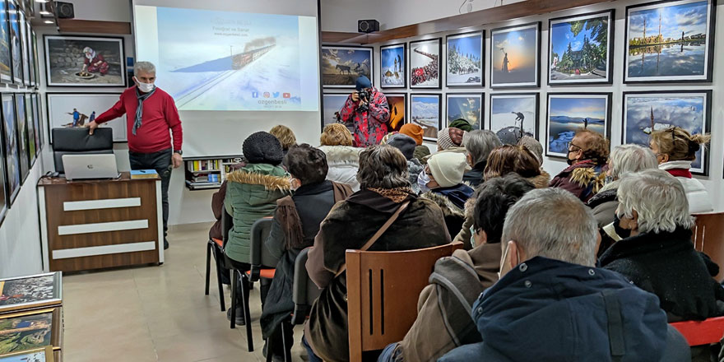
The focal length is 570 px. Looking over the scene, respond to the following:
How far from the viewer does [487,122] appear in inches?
260

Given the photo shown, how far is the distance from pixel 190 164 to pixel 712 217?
19.0 feet

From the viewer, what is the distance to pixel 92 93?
6.84 m

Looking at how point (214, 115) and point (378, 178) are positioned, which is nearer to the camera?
point (378, 178)

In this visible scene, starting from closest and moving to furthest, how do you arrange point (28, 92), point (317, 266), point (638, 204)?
point (638, 204), point (317, 266), point (28, 92)

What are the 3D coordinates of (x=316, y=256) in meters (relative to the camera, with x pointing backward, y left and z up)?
(-2.43, 0.19, -0.32)

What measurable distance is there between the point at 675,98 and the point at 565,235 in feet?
12.3

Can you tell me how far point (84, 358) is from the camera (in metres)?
3.54

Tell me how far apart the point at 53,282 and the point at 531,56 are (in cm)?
509

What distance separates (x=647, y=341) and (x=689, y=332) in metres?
0.68

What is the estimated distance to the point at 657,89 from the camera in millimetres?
4625

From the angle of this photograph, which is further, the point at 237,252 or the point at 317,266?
the point at 237,252

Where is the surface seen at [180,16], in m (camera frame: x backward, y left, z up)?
(-6.86, 2.16, 1.96)

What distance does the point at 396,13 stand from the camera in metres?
8.27

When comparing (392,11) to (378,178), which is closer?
(378,178)

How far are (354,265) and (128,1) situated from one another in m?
5.95

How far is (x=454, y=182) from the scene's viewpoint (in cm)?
325

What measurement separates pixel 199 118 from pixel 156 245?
2.18 metres

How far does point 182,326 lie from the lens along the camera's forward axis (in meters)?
4.06

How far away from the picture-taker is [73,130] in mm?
6117

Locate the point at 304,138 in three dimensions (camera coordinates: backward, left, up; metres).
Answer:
(-7.84, 0.78, 0.58)

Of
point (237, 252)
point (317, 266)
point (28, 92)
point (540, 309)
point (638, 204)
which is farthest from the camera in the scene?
point (28, 92)

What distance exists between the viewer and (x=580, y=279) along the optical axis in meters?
1.30
